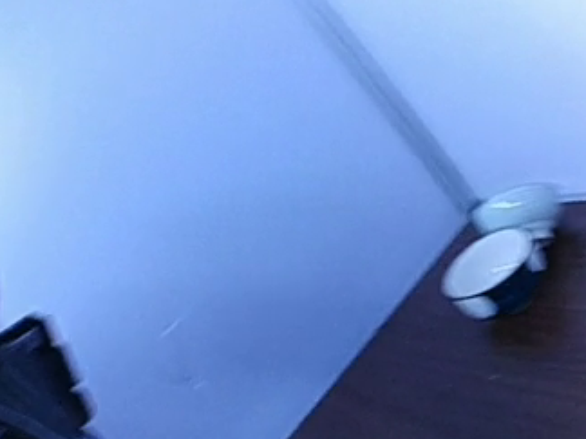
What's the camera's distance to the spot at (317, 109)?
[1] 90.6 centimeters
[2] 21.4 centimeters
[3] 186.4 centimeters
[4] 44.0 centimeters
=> 1
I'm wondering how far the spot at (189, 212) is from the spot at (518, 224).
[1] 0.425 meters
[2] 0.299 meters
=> 1
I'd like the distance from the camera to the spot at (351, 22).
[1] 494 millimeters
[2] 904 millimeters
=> 2
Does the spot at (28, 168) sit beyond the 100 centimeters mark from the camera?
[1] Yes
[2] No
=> 2
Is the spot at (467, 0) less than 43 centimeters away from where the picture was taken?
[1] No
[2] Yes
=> 1
